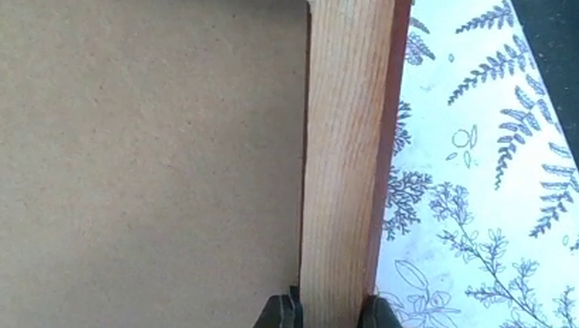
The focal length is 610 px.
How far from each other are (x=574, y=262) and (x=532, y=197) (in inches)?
1.53

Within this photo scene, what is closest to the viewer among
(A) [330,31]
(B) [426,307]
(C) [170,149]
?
(A) [330,31]

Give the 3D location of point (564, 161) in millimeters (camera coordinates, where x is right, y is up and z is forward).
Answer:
(115, 1, 247)

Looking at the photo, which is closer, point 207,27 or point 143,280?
point 207,27

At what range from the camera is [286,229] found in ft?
0.46

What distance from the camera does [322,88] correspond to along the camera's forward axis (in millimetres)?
111

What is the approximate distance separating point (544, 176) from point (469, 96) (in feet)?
0.16

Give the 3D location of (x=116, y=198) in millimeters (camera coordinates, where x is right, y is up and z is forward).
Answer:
(-41, -9, 150)

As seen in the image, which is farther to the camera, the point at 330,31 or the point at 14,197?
the point at 14,197

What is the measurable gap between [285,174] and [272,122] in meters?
0.01

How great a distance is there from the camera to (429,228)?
0.27 m

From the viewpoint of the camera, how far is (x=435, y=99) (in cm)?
24.6

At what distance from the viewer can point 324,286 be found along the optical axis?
0.419ft

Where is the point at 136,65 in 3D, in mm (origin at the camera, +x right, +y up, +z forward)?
(-31, 20, 133)

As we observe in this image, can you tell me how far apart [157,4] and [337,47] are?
0.04m

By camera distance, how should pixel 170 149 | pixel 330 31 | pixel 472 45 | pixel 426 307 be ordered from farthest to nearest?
pixel 426 307 → pixel 472 45 → pixel 170 149 → pixel 330 31

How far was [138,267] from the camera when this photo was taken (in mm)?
157

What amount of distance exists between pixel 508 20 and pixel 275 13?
14.3cm

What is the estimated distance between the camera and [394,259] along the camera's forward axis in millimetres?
272

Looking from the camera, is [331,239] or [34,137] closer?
[331,239]

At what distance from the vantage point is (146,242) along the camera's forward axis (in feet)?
0.50

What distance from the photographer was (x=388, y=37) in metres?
0.10

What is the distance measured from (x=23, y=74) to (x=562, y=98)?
0.643 ft
